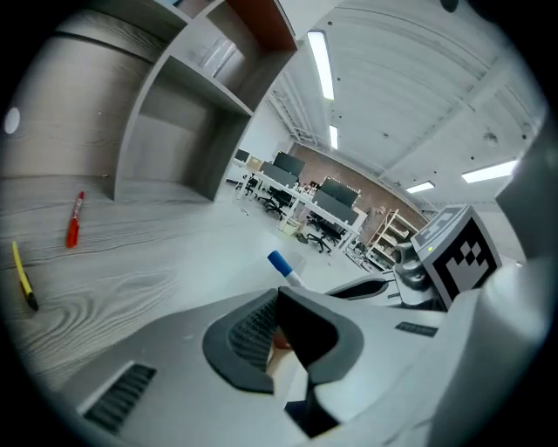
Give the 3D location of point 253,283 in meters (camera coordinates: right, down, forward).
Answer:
(-0.037, 0.097, 0.190)

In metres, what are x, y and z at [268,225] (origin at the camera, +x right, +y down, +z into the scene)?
(-0.163, 0.102, 2.472)

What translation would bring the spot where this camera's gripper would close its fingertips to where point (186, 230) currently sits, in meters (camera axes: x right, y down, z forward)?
(-0.172, -0.034, 0.098)

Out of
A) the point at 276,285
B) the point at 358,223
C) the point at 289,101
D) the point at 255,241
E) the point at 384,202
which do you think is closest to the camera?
the point at 276,285

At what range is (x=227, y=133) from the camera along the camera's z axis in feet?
1.08

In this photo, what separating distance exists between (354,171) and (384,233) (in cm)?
239.3

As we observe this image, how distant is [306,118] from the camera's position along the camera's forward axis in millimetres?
3179

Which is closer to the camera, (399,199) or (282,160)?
(282,160)

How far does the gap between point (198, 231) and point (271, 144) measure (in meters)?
4.79

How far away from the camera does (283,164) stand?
244.8 cm

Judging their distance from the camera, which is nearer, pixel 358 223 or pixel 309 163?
pixel 358 223

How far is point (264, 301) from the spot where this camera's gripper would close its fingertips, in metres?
0.03

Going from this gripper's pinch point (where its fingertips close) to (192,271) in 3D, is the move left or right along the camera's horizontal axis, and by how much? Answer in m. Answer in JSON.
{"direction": "left", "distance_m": 0.121}

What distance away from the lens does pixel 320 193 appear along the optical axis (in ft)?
7.07

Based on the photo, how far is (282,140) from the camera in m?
4.44

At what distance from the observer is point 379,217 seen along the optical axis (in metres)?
4.00

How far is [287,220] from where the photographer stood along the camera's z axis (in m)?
2.49

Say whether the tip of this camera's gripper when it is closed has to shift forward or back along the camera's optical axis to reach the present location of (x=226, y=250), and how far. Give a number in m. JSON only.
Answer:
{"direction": "forward", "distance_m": 0.115}

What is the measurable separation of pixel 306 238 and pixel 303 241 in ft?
0.51

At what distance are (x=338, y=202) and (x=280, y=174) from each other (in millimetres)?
1169

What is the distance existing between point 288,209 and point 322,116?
8.684ft

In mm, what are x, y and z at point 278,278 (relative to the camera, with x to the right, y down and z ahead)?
(2, 107, 227)

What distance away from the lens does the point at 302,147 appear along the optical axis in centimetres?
479.2

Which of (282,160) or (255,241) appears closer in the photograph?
(255,241)

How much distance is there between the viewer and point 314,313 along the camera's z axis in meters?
0.07

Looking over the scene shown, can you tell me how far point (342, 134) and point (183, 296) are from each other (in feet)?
14.41

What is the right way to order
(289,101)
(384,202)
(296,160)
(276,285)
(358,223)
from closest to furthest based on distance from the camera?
(276,285) → (358,223) → (296,160) → (289,101) → (384,202)
